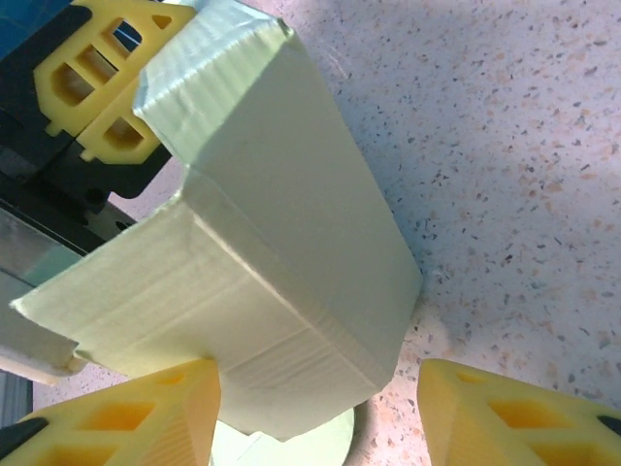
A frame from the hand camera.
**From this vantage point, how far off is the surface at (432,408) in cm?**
8.4

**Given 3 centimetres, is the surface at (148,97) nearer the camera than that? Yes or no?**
No.

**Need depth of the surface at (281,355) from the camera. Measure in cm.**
9.5

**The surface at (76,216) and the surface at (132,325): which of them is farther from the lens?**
surface at (76,216)

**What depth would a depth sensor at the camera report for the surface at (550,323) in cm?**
11.5

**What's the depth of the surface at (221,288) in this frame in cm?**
7.6

